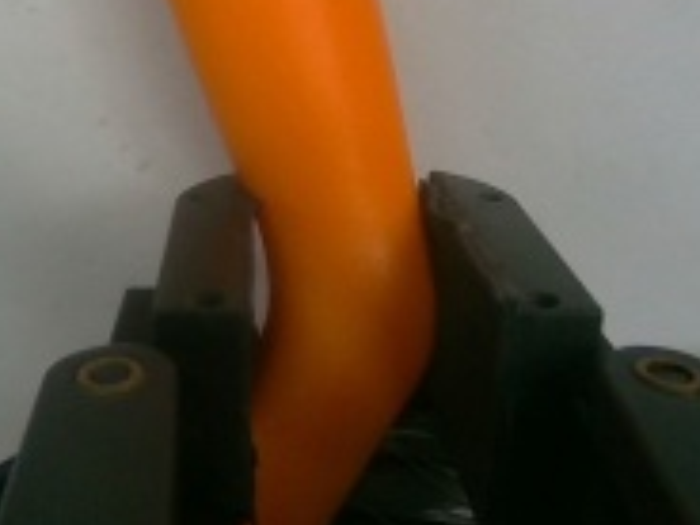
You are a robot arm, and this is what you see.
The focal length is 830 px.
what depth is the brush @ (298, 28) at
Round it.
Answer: I'd estimate 8 cm.
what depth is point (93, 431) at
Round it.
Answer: I'd estimate 6 cm.
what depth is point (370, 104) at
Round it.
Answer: I'd estimate 9 cm.
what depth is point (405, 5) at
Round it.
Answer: I'd estimate 12 cm.
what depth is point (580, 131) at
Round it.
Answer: I'd estimate 13 cm.
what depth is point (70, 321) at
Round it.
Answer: I'd estimate 12 cm.
